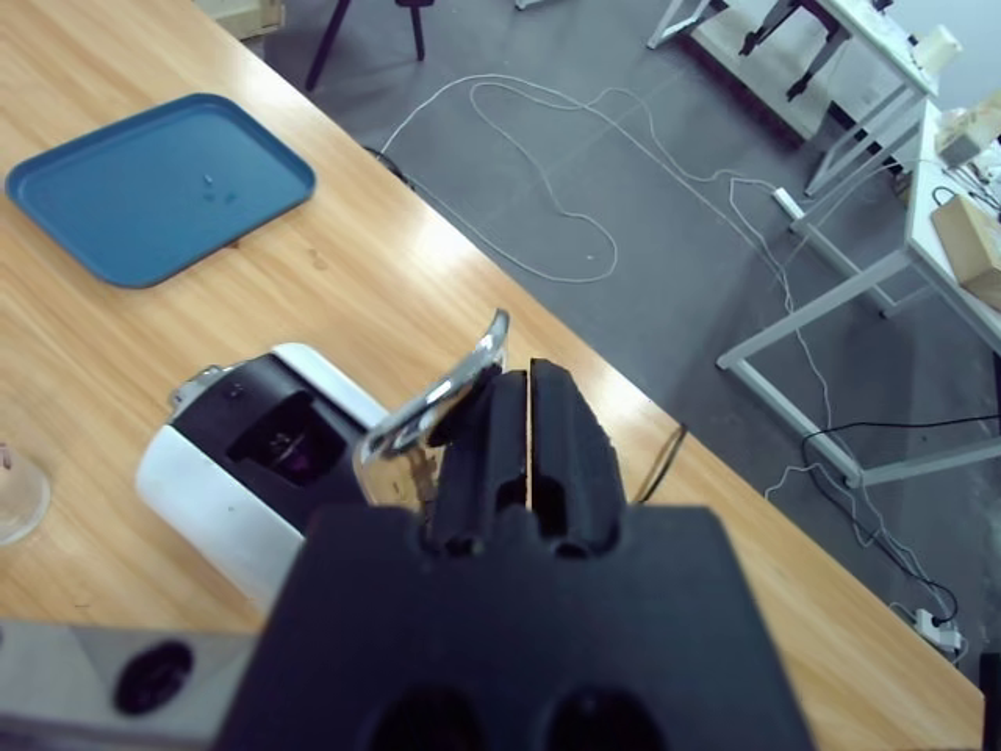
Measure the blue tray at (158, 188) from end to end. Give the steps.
Physical size ~ 23.4 cm
Endpoints: (55, 239), (268, 133)
Size in the image = sqrt((268 - 55)**2 + (239 - 133)**2) = 238 px
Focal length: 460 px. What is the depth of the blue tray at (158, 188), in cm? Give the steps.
Distance from the camera = focal length * physical size / size in the image = 460 * 23.4 / 238 = 45.2 cm
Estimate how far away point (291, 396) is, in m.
0.20
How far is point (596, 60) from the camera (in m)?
2.47
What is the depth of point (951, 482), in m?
2.09
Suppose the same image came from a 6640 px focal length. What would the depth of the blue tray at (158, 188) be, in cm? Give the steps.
Distance from the camera = focal length * physical size / size in the image = 6640 * 23.4 / 238 = 652.8 cm
